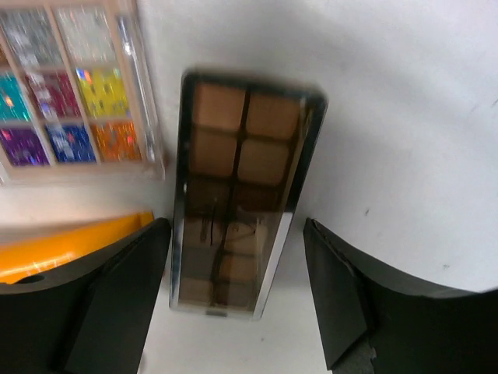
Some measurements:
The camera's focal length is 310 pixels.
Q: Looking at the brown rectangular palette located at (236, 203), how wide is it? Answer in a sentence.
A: Measured across, the brown rectangular palette located at (236, 203) comes to 5.4 cm.
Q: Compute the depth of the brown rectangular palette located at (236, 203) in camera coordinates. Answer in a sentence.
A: Relative to the camera, the brown rectangular palette located at (236, 203) sits at a depth of 13.6 cm.
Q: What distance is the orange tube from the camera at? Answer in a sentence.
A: By my estimate, the orange tube is 13.9 cm from the camera.
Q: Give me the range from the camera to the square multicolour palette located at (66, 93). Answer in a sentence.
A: From the lens, the square multicolour palette located at (66, 93) is about 11.4 cm away.
